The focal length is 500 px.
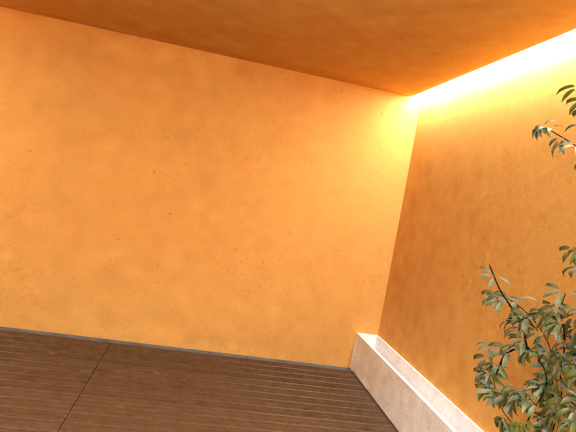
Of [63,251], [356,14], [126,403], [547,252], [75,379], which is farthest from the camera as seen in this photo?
[63,251]

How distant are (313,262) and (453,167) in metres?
1.74

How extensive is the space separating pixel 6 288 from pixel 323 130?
349 cm

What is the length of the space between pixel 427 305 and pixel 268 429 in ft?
5.79

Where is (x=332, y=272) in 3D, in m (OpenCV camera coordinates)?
(0.47, 0.60, 5.33)

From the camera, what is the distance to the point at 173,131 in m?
4.97

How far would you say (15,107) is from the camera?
4.72 metres

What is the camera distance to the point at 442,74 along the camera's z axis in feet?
14.2

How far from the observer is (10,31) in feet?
15.3

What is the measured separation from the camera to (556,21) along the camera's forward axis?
9.49ft

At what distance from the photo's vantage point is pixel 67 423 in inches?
129

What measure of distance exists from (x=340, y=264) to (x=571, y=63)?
2921 mm

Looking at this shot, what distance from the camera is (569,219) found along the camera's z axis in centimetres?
291

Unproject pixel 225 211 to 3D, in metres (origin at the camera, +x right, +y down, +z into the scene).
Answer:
(-0.64, -0.05, 5.10)

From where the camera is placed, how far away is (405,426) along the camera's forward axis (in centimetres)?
394

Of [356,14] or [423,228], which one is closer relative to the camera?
[356,14]

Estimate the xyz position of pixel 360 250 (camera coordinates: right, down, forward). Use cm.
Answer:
(78, 37, 536)

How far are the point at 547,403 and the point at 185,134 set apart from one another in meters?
3.89

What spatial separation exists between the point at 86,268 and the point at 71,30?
2293 mm

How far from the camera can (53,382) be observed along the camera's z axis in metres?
3.83

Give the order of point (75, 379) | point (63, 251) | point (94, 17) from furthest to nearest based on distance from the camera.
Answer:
1. point (63, 251)
2. point (94, 17)
3. point (75, 379)

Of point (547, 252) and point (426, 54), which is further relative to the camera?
point (426, 54)
